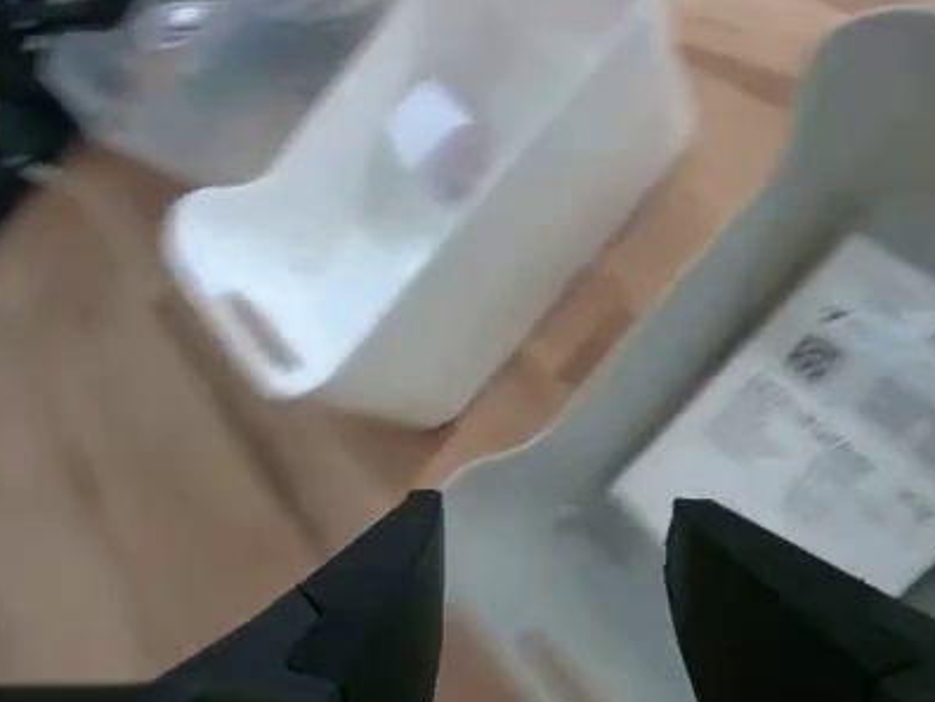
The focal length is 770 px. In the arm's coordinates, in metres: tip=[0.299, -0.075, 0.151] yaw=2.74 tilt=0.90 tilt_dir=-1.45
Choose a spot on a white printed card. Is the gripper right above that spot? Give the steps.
White printed card: at (865, 421)
Where the gripper would land: (797, 614)
Gap right in the picture ~ 0.029 m
Gap up in the picture ~ 0.054 m
Picture right, in the arm's axes = (cos(yaw), sin(yaw)) = (cos(2.74), sin(2.74)) = (-0.920, 0.391)
Picture up, in the arm's axes = (-sin(yaw), cos(yaw)) = (-0.391, -0.920)
Move = gap right * picture right + gap up * picture up = 0.029 * (-0.920, 0.391) + 0.054 * (-0.391, -0.920) = (-0.048, -0.038) m
Goal = tip + move = (0.299, -0.075) + (-0.048, -0.038) = (0.251, -0.113) m
Distance to move = sqrt((-0.048)**2 + (-0.038)**2) = 0.061 m
Lined up (within 0.02 m)? 0.061 >= 0.02, so no
